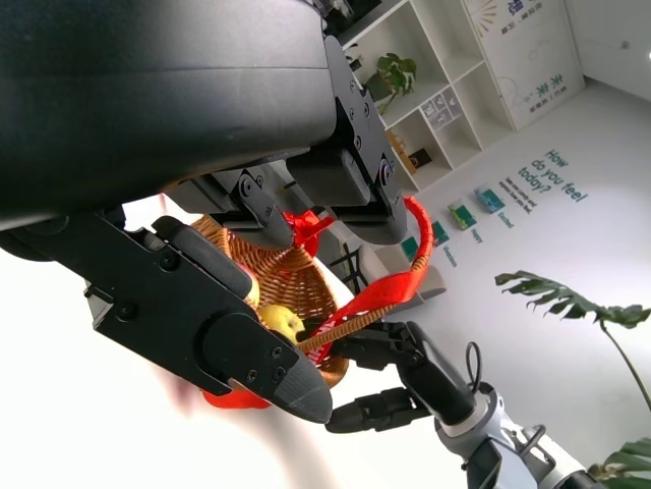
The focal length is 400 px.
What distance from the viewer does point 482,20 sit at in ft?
10.62

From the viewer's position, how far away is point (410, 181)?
14.101 feet

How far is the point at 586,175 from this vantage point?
3156 millimetres

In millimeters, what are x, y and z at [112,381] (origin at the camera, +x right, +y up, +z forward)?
(-148, -93, 270)

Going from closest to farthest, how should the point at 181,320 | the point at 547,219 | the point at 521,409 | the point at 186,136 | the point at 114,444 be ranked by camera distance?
the point at 186,136 → the point at 181,320 → the point at 114,444 → the point at 521,409 → the point at 547,219

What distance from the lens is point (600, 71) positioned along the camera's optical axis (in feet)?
11.15

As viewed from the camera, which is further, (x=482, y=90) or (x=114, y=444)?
(x=482, y=90)

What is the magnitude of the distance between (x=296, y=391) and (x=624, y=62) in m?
4.01

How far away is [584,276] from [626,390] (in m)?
0.79

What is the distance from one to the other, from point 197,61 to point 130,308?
0.174 ft

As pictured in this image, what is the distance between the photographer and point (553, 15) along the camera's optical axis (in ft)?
10.81

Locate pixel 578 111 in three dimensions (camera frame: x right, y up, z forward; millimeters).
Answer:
(2202, 1185, 3561)

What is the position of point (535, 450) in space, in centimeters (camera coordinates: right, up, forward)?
(18.6, -18.8, 36.4)

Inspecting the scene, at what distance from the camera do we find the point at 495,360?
2.72 metres

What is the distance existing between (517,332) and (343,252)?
1898 mm

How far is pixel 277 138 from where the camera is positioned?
8.2 centimetres

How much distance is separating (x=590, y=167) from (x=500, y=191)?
0.69 meters

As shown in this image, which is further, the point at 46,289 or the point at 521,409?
the point at 521,409

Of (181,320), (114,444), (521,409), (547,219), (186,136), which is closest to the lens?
(186,136)

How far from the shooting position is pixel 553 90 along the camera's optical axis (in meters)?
3.69

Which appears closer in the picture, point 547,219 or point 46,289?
point 46,289

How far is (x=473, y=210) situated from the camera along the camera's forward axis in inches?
143.41

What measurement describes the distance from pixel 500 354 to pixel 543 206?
1.29 metres
